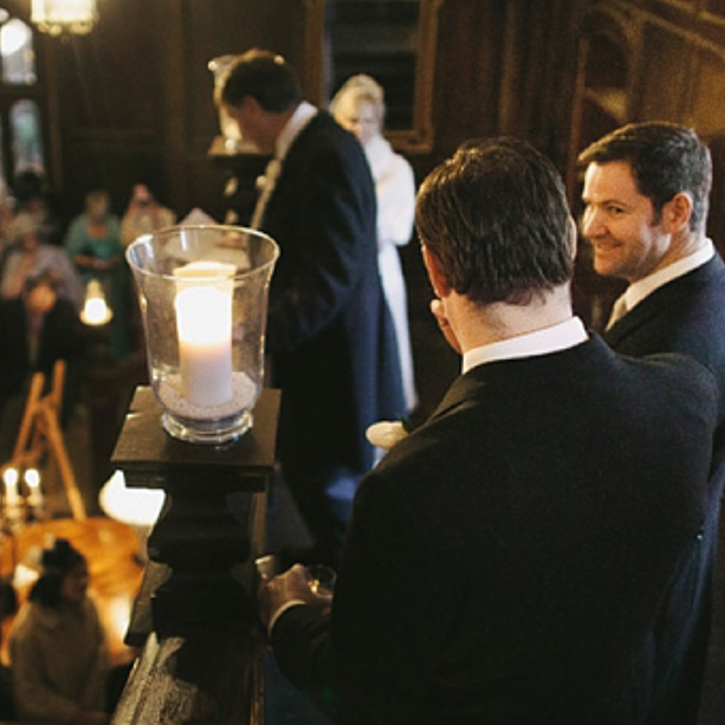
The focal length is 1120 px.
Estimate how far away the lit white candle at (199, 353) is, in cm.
149.5
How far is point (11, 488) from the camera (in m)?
5.145
